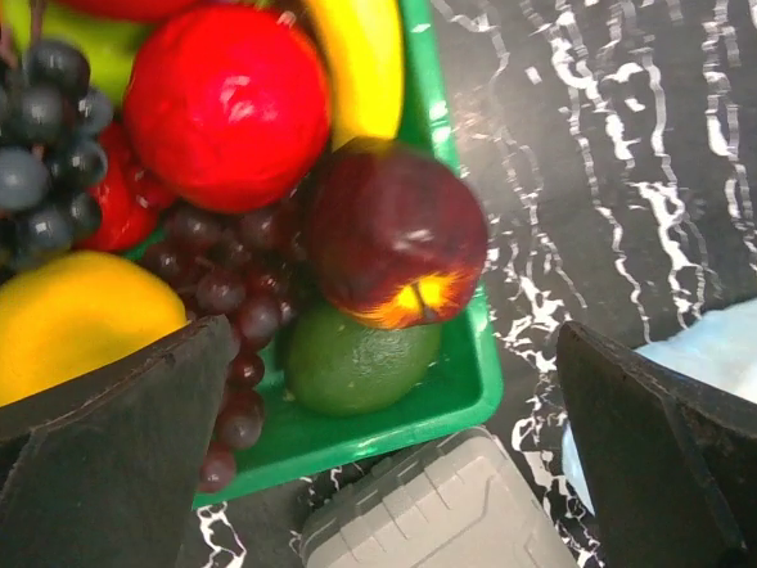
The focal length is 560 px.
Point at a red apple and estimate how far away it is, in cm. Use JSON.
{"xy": [395, 228], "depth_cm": 20.0}
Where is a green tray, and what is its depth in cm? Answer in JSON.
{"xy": [311, 442], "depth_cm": 26.1}
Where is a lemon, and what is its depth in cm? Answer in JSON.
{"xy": [85, 310], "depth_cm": 18.9}
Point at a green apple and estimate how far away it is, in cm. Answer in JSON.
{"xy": [107, 40], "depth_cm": 21.0}
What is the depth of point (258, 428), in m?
0.252
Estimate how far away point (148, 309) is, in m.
0.203
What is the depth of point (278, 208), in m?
0.243
